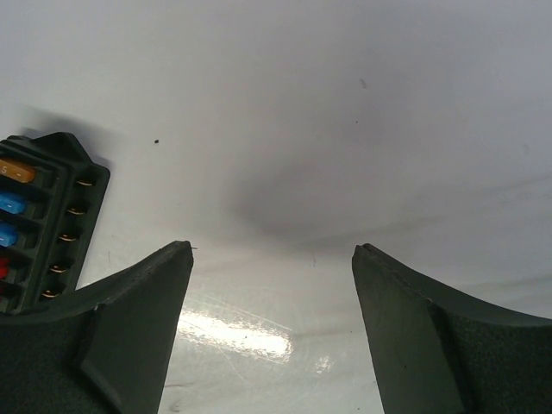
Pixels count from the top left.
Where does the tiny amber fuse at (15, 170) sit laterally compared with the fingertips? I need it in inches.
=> left: 4.3
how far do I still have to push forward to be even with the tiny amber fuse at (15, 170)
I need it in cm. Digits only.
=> 2.5
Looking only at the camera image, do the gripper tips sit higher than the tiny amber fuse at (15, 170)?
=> no
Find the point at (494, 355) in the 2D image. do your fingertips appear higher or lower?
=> higher
